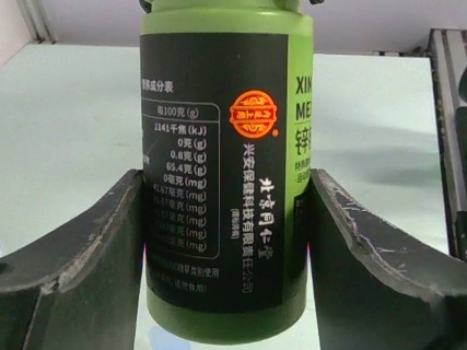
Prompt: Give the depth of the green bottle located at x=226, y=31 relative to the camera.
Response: 11.2 cm.

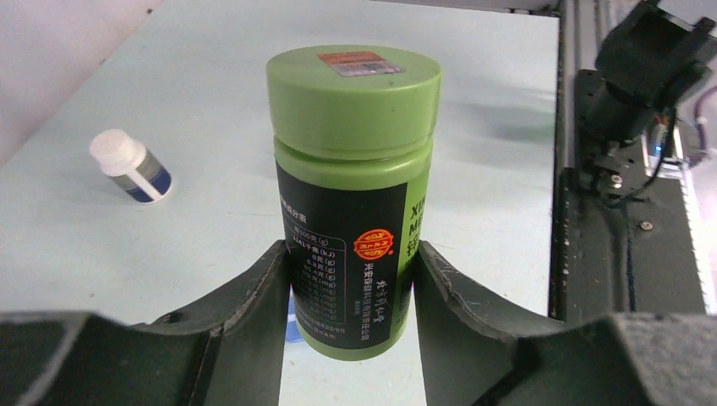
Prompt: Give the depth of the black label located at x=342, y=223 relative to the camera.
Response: 10.6 cm.

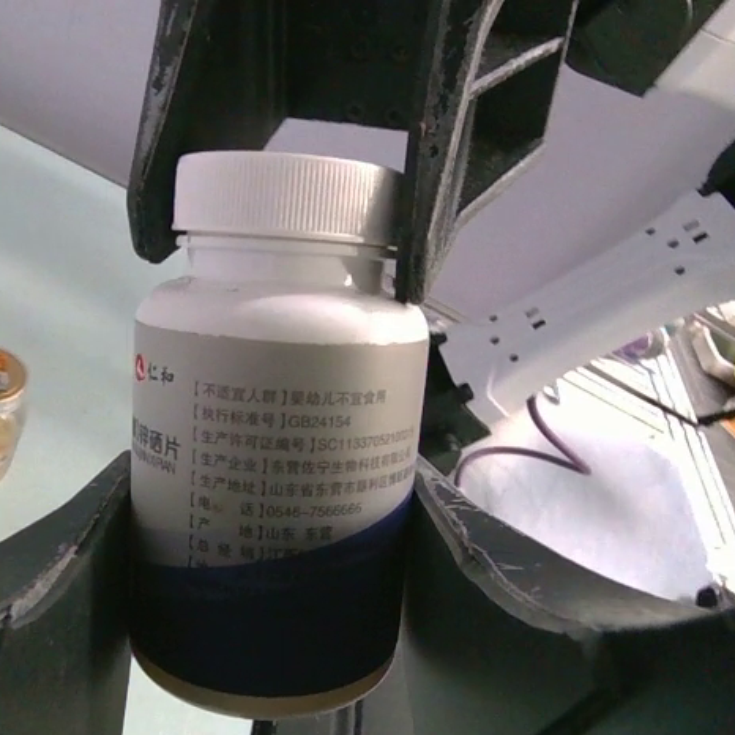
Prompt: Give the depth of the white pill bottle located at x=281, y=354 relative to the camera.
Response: 10.1 cm.

